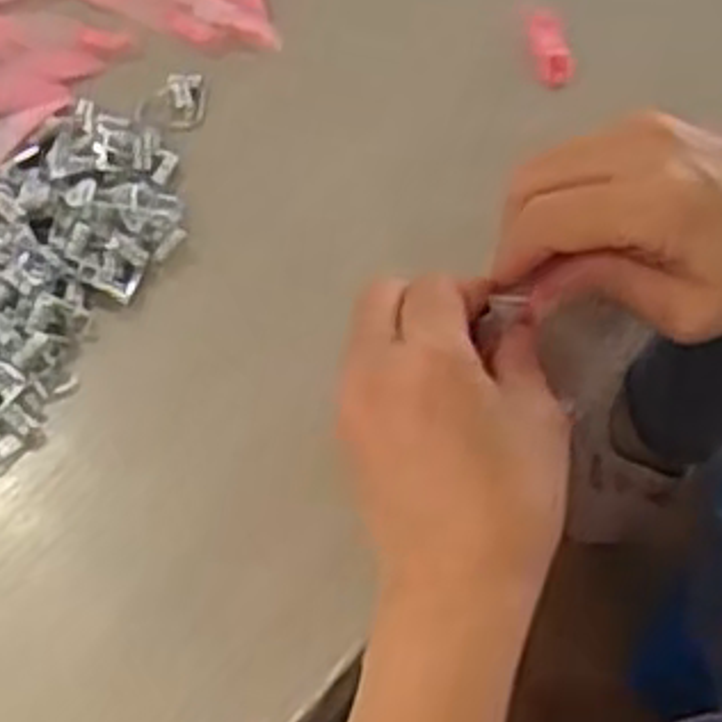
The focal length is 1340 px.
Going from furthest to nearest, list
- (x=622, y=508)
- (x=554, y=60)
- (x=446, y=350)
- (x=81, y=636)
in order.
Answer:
(x=622, y=508) > (x=554, y=60) > (x=81, y=636) > (x=446, y=350)

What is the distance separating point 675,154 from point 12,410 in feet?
0.77

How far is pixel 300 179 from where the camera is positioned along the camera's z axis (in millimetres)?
519

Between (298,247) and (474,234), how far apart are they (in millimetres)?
68

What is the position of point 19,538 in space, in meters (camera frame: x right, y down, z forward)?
(-0.114, 0.059, 0.442)

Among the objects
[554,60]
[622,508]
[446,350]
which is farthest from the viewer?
[622,508]

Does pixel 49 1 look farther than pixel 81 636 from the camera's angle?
Yes

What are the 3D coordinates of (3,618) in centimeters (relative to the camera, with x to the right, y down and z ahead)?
(-11.6, 8.4, 43.1)

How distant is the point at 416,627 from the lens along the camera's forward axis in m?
0.38

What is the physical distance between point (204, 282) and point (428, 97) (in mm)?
119

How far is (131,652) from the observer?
1.411 feet

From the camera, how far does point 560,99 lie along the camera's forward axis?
1.725 feet

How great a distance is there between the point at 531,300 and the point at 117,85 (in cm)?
19.5

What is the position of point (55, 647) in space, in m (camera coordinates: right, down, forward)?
(-0.099, 0.093, 0.428)

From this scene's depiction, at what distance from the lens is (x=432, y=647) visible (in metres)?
0.37

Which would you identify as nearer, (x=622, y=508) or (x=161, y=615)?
(x=161, y=615)

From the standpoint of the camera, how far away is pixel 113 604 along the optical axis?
436 mm

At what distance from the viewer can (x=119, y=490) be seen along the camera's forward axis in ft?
1.49

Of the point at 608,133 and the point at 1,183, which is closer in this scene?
the point at 608,133

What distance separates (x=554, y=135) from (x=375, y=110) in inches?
2.75

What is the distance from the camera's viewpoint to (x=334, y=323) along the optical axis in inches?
19.36

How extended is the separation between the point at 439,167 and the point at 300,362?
100mm

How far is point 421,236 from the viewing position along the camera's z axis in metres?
0.51
